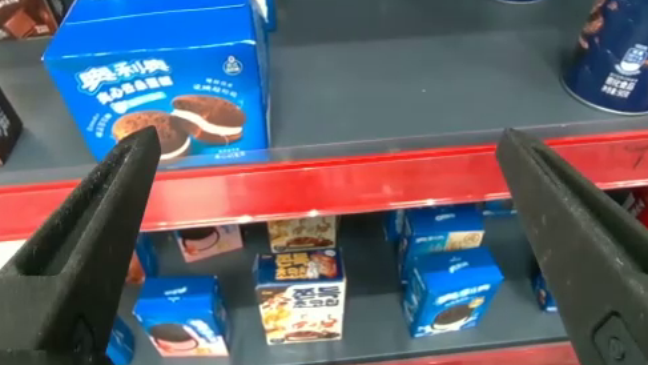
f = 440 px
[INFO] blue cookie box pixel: (164,80)
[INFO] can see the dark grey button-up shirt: No
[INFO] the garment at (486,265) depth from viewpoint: Garment not visible
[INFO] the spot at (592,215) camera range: 9.6 cm
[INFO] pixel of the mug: Not visible
